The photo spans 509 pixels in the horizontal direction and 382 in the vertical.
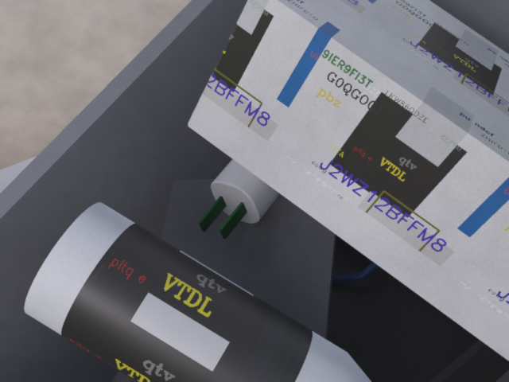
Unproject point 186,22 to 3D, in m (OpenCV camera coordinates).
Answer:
(-0.034, -0.085, 0.310)

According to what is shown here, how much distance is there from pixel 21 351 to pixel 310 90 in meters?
0.203

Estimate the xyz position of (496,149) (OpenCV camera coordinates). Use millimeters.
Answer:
(78, -13, 196)

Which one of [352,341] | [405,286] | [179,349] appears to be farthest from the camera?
[405,286]

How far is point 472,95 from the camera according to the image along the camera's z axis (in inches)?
8.61

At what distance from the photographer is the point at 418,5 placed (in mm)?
263

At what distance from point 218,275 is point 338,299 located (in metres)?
0.129

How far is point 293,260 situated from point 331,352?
0.230ft

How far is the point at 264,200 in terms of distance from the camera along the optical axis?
11.18 inches

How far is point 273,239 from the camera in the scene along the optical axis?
0.937ft

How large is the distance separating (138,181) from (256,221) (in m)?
0.077

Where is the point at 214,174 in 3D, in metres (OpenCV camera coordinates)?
(-0.025, -0.010, 0.387)

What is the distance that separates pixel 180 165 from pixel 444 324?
16.7cm

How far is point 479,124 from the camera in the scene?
8.01 inches

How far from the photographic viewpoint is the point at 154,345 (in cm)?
19.9

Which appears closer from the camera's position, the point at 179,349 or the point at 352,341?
the point at 179,349

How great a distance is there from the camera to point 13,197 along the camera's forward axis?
10.51 inches

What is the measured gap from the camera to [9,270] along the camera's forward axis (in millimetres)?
279

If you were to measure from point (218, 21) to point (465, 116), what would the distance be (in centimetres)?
16.6

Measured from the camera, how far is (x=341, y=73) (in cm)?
20.4

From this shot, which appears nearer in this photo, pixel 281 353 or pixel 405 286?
pixel 281 353

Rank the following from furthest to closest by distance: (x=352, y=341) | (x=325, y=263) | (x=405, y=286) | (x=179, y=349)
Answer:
(x=405, y=286) > (x=352, y=341) > (x=325, y=263) > (x=179, y=349)

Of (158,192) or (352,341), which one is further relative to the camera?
(158,192)
